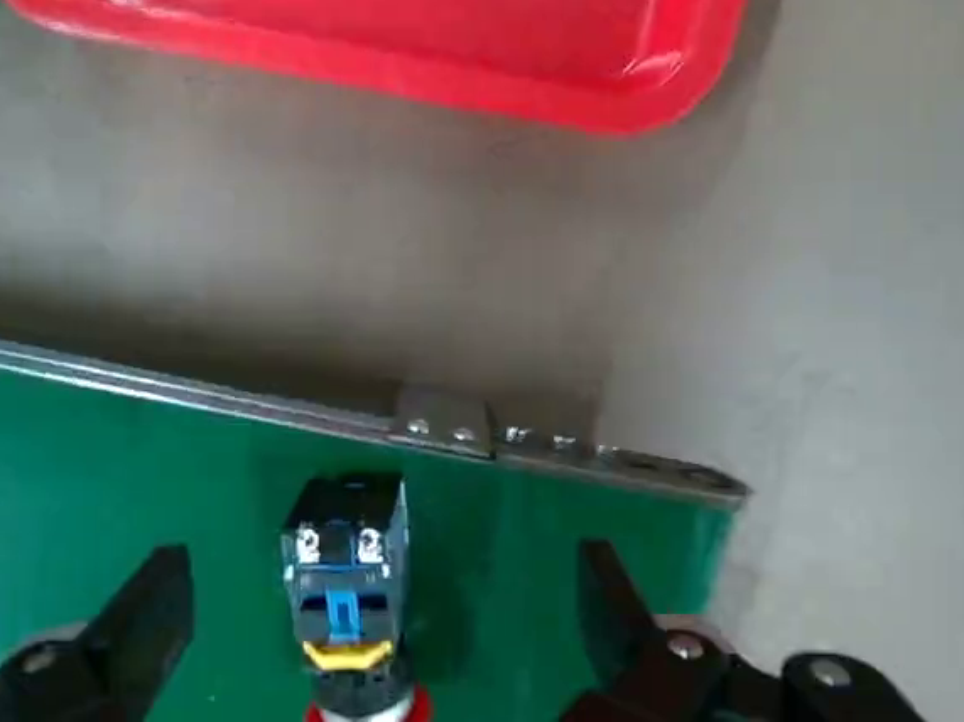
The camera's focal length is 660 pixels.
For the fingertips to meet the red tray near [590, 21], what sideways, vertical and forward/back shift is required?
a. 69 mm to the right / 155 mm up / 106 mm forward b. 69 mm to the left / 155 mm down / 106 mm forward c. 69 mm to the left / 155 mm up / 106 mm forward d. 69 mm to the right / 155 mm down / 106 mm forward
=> a. 69 mm to the right / 155 mm up / 106 mm forward
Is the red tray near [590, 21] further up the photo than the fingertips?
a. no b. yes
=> b. yes
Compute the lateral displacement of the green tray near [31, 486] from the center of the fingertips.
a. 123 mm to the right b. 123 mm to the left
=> b. 123 mm to the left
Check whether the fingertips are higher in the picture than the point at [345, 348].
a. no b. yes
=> a. no
